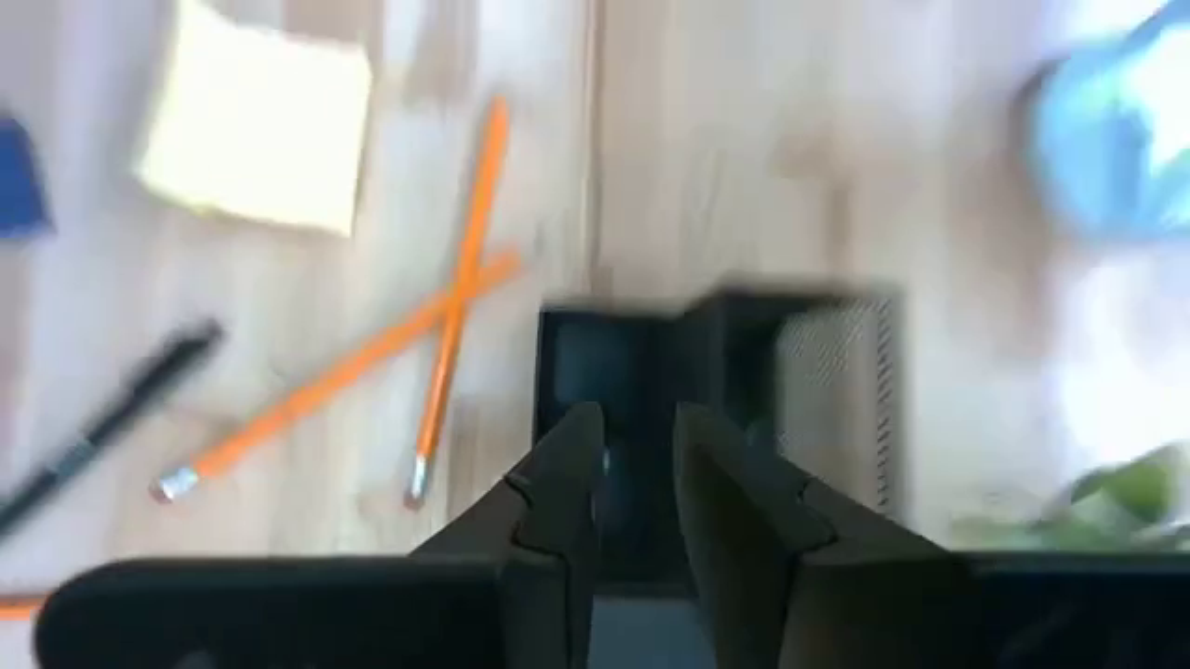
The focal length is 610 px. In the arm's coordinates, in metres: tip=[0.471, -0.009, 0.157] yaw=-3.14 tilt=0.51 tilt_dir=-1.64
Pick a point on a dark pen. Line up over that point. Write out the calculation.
Dark pen: pixel (192, 342)
Where the gripper would land: (602, 426)
Error right in the picture ~ -0.176 m
Error up in the picture ~ 0.034 m
Picture right, in the arm's axes = (cos(yaw), sin(yaw)) = (cos(-3.14), sin(-3.14)) = (-1.000, -0.002)
Picture up, in the arm's axes = (-sin(yaw), cos(yaw)) = (0.002, -1.000)
Move = error right * picture right + error up * picture up = -0.176 * (-1.000, -0.002) + 0.034 * (0.002, -1.000) = (0.176, -0.034) m
Target = tip + move = (0.471, -0.009) + (0.176, -0.034) = (0.647, -0.043) m
Distance to move = sqrt(0.176**2 + (-0.034)**2) = 0.179 m
Lined up before the move (within 0.02 m)? 0.179 >= 0.02, so no
